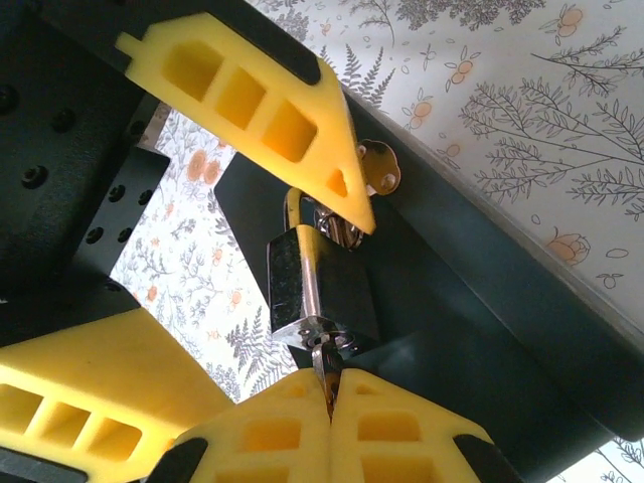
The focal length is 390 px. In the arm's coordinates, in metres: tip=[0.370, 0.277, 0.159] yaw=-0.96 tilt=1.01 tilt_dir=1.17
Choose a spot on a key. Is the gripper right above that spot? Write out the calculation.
Key: at (324, 360)
Where the gripper would land: (512, 386)
Gap right in the image ≈ 0.002 m
Gap up in the image ≈ 0.007 m
Image right, in the arm's axes = (cos(yaw), sin(yaw)) = (cos(-0.96), sin(-0.96)) = (0.574, -0.819)
Image up, in the arm's axes = (-sin(yaw), cos(yaw)) = (0.819, 0.574)
Move = gap right · image right + gap up · image up = 0.002 · (0.574, -0.819) + 0.007 · (0.819, 0.574) = (0.007, 0.002) m
New position = tip + move = (0.370, 0.277) + (0.007, 0.002) = (0.377, 0.279) m
Length of the move = √(0.007² + 0.002²) = 0.007 m
Lined up (within 0.02 m)? 0.007 < 0.02, so yes
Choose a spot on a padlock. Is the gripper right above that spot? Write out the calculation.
Padlock: at (320, 287)
Where the gripper would land: (512, 386)
Gap right in the image ≈ 0.001 m
Gap up in the image ≈ 0.025 m
Image right, in the arm's axes = (cos(yaw), sin(yaw)) = (cos(-0.96), sin(-0.96)) = (0.574, -0.819)
Image up, in the arm's axes = (-sin(yaw), cos(yaw)) = (0.819, 0.574)
Move = gap right · image right + gap up · image up = 0.001 · (0.574, -0.819) + 0.025 · (0.819, 0.574) = (0.021, 0.014) m
New position = tip + move = (0.370, 0.277) + (0.021, 0.014) = (0.391, 0.291) m
Length of the move = √(0.021² + 0.014²) = 0.025 m
Lined up (within 0.02 m)? 0.025 ≥ 0.02, so no
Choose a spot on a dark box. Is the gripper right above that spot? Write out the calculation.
Dark box: at (473, 332)
Where the gripper would land: (512, 386)
Gap right in the image ≈ 0.028 m, after correcting for the viewing angle (in raw pixels, the point is left of the landing spot)
Gap up in the image ≈ 0.014 m
Image right, in the arm's axes = (cos(yaw), sin(yaw)) = (cos(-0.96), sin(-0.96)) = (0.574, -0.819)
Image up, in the arm's axes = (-sin(yaw), cos(yaw)) = (0.819, 0.574)
Move = gap right · image right + gap up · image up = 0.028 · (0.574, -0.819) + 0.014 · (0.819, 0.574) = (0.028, -0.015) m
New position = tip + move = (0.370, 0.277) + (0.028, -0.015) = (0.398, 0.262) m
Length of the move = √(0.028² + (-0.015)²) = 0.032 m
Lined up (within 0.02 m)? 0.032 ≥ 0.02, so no
